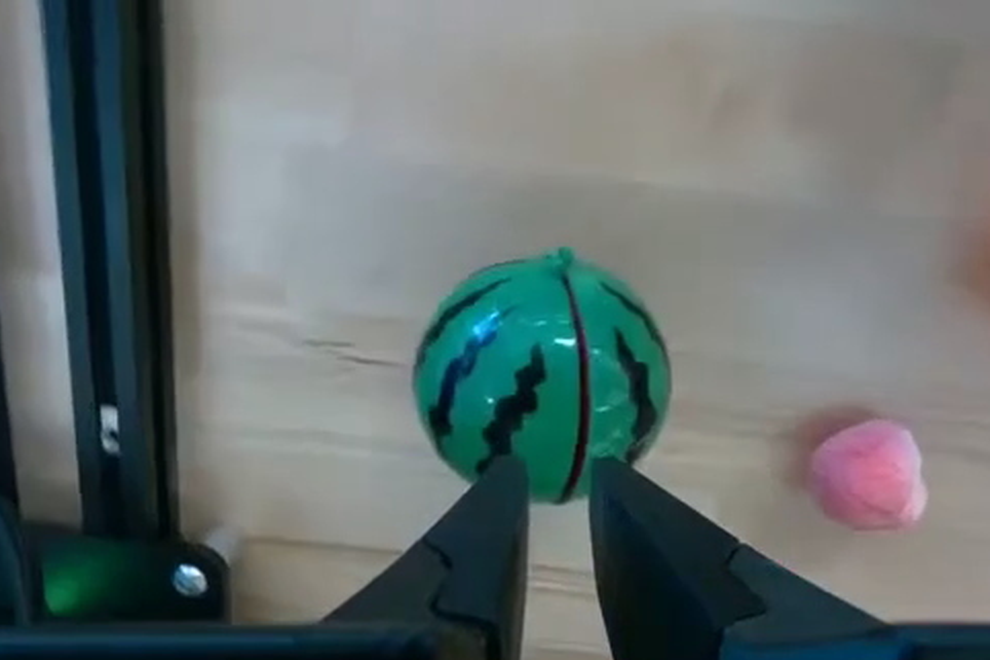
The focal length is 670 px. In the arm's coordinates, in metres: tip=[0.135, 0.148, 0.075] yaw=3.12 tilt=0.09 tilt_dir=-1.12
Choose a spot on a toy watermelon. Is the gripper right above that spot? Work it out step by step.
Toy watermelon: pixel (545, 401)
Spot straight below the gripper: (563, 424)
Error right in the picture ≈ -0.003 m
Error up in the picture ≈ 0.005 m
Picture right, in the arm's axes = (cos(yaw), sin(yaw)) = (cos(3.12), sin(3.12)) = (-1.000, 0.022)
Picture up, in the arm's axes = (-sin(yaw), cos(yaw)) = (-0.022, -1.000)
Move = error right * picture right + error up * picture up = -0.003 * (-1.000, 0.022) + 0.005 * (-0.022, -1.000) = (0.003, -0.005) m
Goal = tip + move = (0.135, 0.148) + (0.003, -0.005) = (0.138, 0.143) m
Distance to move = sqrt(0.003^2 + (-0.005)^2) = 0.006 m
Lined up (within 0.02 m)? 0.006 < 0.02, so yes
